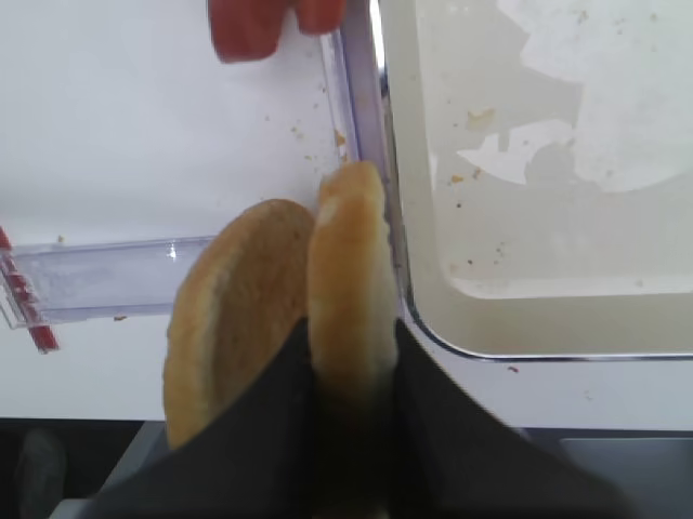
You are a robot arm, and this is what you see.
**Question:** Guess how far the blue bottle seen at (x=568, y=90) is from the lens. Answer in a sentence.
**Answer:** I can't tell, because I don't see any blue bottle.

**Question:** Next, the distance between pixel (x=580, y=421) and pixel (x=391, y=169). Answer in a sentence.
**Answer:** The actual distance between pixel (x=580, y=421) and pixel (x=391, y=169) is close to 144 millimeters.

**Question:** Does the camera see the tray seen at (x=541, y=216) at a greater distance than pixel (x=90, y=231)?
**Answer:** no

